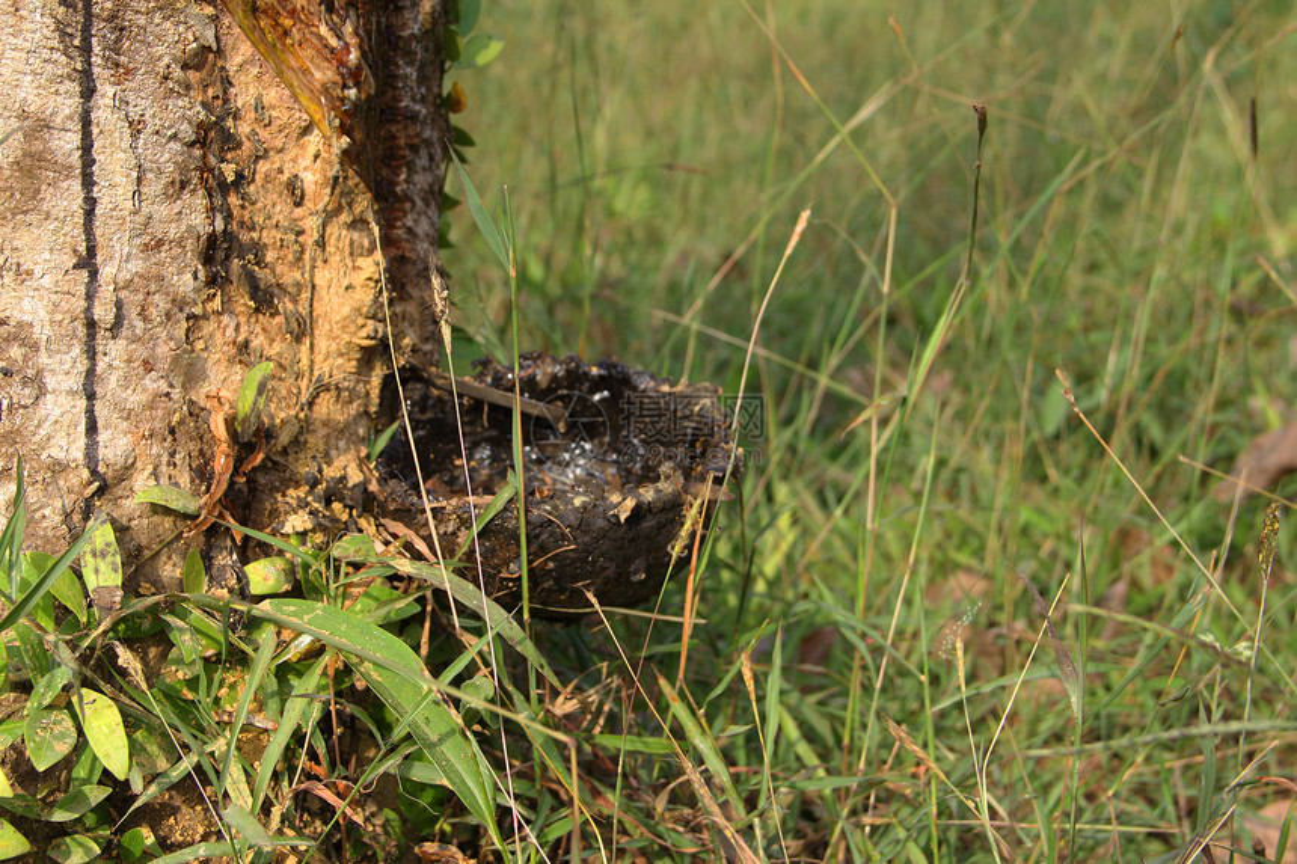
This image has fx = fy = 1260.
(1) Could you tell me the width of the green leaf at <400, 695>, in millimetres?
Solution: 23
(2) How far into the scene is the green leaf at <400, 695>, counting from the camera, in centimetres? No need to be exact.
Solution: 56
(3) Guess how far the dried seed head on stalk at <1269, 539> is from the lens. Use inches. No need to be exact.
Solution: 22
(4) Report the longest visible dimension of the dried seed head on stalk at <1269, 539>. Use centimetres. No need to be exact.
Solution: 3
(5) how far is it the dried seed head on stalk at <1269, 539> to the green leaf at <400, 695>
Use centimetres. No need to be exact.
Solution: 39
